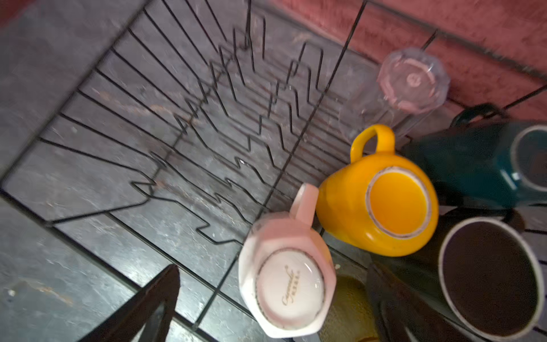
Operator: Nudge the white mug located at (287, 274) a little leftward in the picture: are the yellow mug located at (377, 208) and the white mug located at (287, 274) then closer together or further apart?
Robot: Further apart.
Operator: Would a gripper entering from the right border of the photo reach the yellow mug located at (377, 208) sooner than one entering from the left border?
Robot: Yes.
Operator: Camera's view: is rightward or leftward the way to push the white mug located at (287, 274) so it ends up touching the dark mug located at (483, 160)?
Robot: Rightward.
